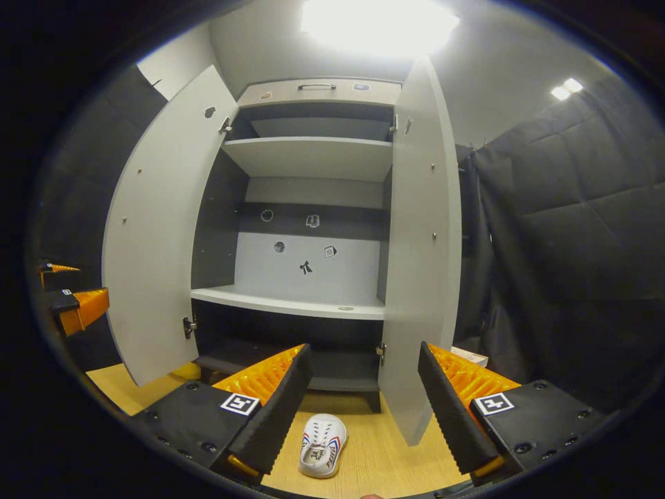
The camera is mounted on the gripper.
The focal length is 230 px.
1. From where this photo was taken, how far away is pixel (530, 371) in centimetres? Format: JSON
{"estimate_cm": 52.1}
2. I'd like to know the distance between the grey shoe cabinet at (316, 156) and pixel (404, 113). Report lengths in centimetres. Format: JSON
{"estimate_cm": 28.6}
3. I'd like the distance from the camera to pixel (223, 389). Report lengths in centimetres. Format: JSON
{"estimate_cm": 7.1}
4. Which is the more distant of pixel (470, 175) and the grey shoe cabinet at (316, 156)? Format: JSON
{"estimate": "pixel (470, 175)"}
